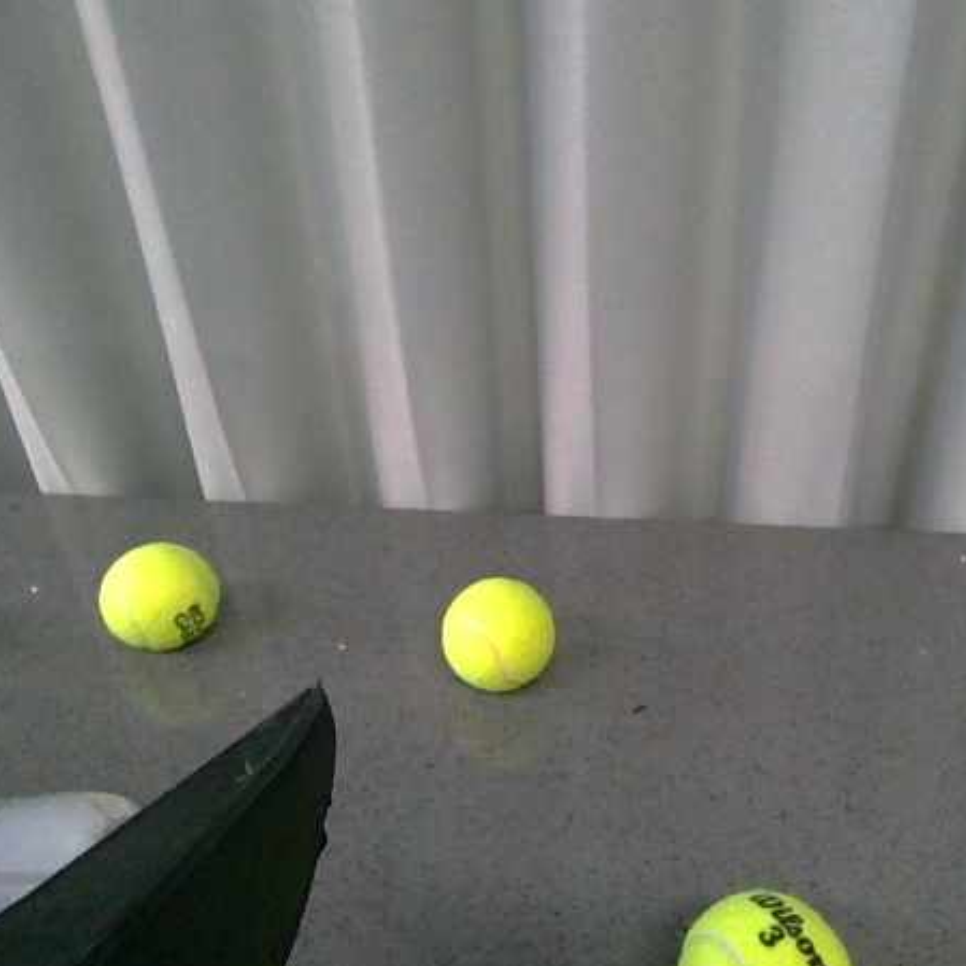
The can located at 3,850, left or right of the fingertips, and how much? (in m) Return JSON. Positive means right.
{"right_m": -0.248}

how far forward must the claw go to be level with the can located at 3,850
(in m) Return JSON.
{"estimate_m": 0.150}

